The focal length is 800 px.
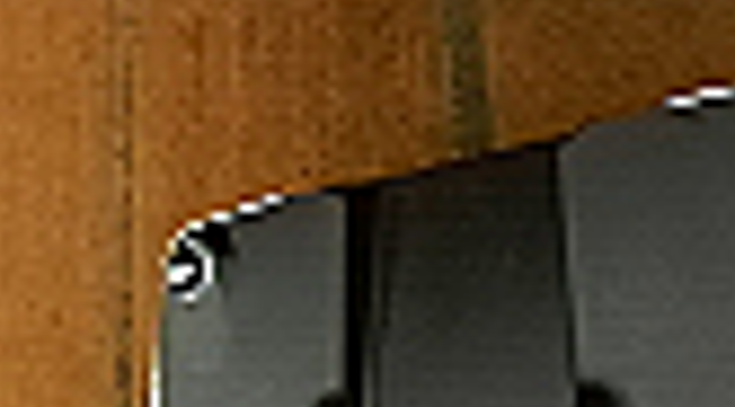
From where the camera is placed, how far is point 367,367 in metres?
0.643

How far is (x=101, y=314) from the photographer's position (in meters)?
1.235

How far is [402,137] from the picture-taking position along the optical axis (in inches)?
38.03

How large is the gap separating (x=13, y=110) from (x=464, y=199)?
3.661ft

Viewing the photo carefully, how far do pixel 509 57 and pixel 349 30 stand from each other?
8.95 inches

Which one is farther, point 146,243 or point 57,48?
point 57,48

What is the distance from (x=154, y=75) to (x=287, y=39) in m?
0.270

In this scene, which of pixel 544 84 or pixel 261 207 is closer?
pixel 261 207

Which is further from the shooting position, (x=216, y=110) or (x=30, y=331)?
(x=30, y=331)

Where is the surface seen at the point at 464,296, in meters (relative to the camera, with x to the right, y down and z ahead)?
(0.073, 0.070, 0.610)

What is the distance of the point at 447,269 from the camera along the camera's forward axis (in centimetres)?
62.7

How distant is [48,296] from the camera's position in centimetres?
132.0

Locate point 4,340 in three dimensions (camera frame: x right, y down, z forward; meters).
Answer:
(-0.640, 0.243, 1.372)

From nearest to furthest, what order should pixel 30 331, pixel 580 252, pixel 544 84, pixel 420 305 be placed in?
1. pixel 580 252
2. pixel 420 305
3. pixel 544 84
4. pixel 30 331

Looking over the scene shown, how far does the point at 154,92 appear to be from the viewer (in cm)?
123.7

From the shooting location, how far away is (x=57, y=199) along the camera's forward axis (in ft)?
4.396

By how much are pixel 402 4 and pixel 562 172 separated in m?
0.505

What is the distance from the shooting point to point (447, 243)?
0.634 metres

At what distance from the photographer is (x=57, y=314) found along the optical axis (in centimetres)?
129.6

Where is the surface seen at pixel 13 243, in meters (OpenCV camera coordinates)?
(-0.636, 0.072, 1.400)

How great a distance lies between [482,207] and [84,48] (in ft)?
3.185

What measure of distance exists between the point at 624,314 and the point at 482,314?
0.114 metres

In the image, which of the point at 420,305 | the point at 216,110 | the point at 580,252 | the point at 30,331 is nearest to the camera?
the point at 580,252
